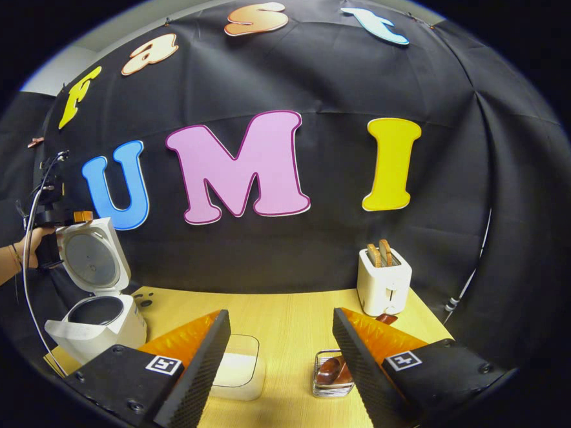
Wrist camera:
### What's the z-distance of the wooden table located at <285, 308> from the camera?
Its depth is about 0.603 m.

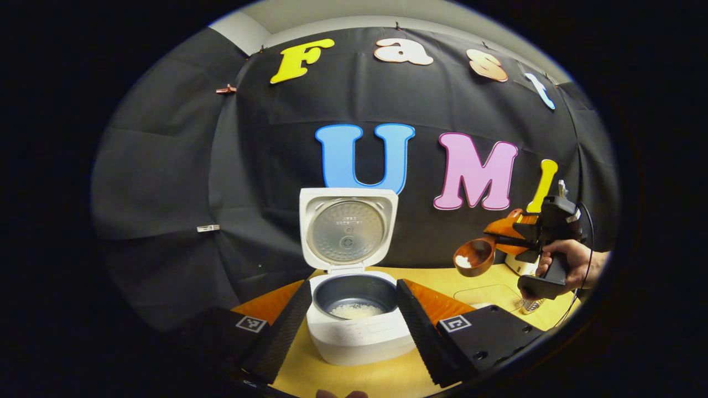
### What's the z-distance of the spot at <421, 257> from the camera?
Its depth is about 0.678 m.

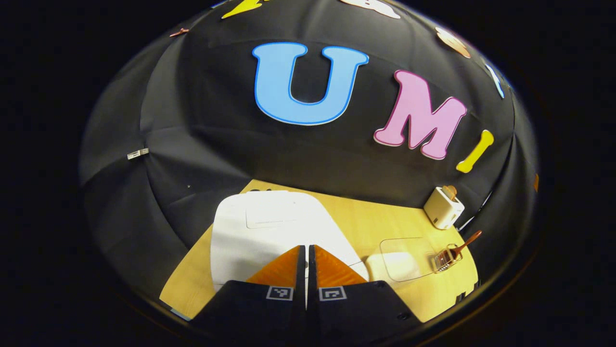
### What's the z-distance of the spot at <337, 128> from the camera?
Its depth is about 0.450 m.

